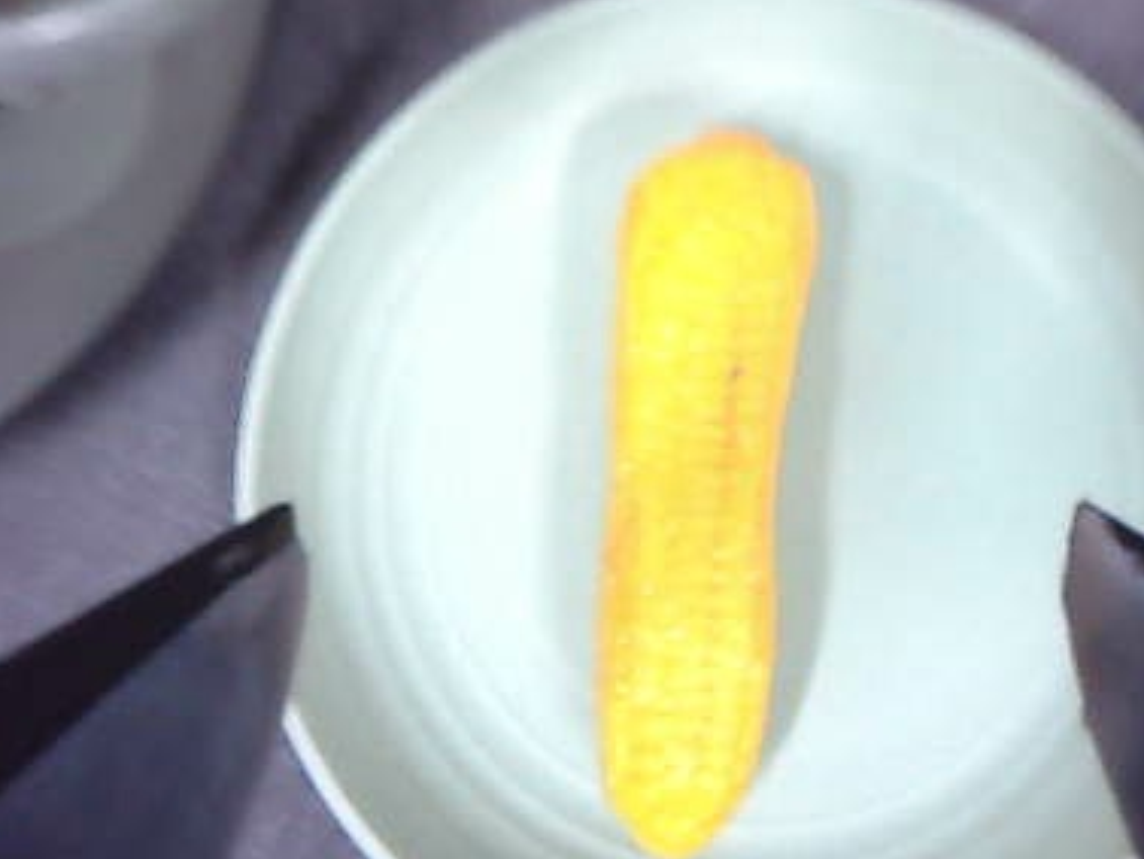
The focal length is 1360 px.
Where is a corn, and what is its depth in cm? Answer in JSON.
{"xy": [714, 256], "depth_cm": 25.5}
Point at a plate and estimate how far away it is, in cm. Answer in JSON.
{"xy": [1033, 341], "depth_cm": 28.6}
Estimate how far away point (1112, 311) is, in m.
0.283
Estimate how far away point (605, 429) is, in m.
0.284
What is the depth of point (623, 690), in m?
0.246
